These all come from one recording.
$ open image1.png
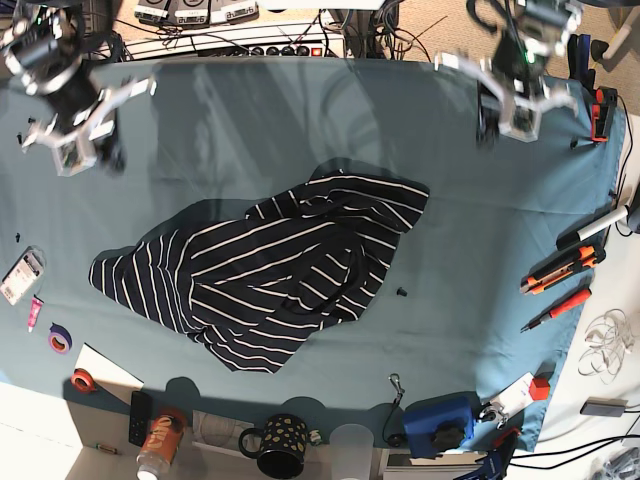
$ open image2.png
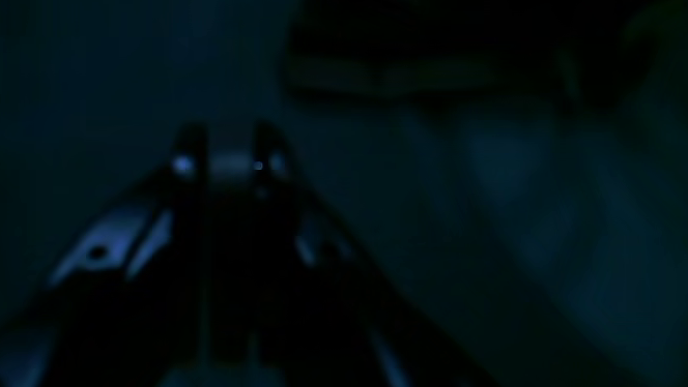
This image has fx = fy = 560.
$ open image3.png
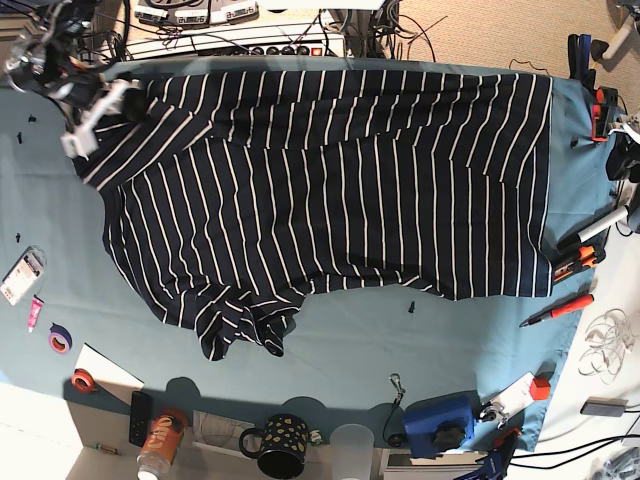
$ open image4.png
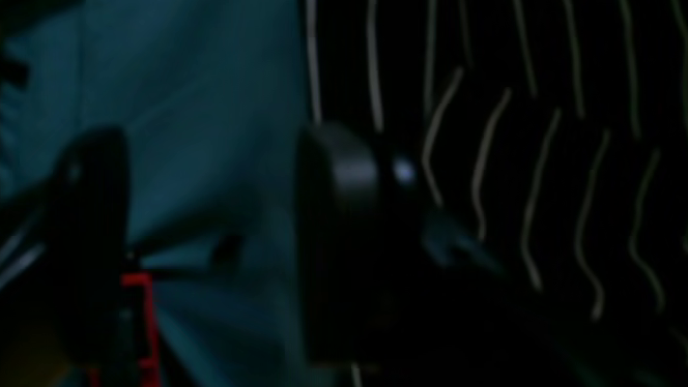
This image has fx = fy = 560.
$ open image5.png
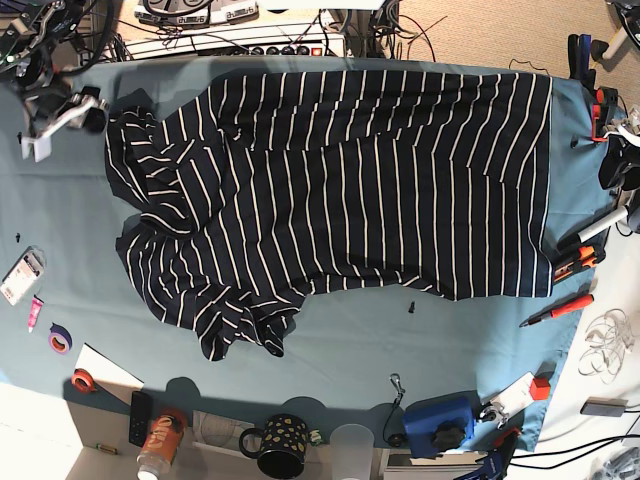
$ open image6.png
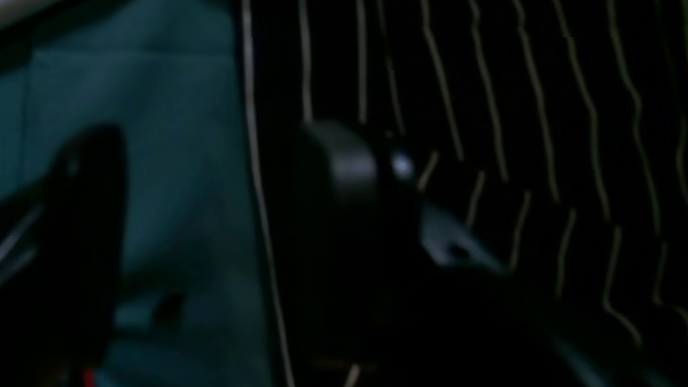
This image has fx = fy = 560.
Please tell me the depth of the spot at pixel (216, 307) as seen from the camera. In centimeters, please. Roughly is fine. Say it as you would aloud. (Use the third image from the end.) twenty-three centimetres
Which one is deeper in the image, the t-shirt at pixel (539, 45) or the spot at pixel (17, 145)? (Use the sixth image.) the t-shirt at pixel (539, 45)
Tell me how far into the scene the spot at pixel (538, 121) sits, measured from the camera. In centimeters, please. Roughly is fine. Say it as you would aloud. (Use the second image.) twenty-seven centimetres
